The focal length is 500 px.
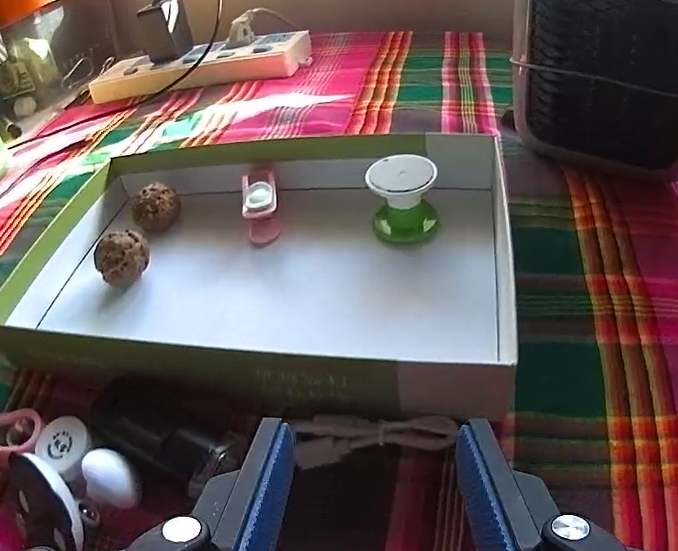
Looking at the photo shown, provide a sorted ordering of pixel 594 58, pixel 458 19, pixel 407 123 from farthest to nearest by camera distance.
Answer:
pixel 458 19, pixel 407 123, pixel 594 58

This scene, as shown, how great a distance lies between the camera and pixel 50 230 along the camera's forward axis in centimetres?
25.0

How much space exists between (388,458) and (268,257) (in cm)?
12.4

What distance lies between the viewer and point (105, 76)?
0.510 metres

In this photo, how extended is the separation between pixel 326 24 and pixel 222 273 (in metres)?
0.471

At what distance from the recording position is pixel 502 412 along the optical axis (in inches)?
6.35

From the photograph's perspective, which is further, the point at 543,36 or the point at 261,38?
the point at 261,38

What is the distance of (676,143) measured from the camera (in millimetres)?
220

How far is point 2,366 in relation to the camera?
228mm

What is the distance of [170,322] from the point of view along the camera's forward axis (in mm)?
229

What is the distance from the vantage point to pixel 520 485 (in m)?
0.087

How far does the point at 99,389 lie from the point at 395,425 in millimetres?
135

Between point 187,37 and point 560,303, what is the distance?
18.83 inches

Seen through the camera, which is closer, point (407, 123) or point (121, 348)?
point (121, 348)

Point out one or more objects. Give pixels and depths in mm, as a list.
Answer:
- white ball [113,477]: 152 mm
- small white jar [62,445]: 166 mm
- green-and-white stand [403,204]: 235 mm
- pink clip [11,428]: 178 mm
- pink gadget [260,204]: 247 mm
- charger [165,31]: 461 mm

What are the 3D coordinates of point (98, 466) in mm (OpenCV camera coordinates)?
(-85, 65, 152)

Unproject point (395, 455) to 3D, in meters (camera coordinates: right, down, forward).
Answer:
(0.019, 0.062, 0.166)

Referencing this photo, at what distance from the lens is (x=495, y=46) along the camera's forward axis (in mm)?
457
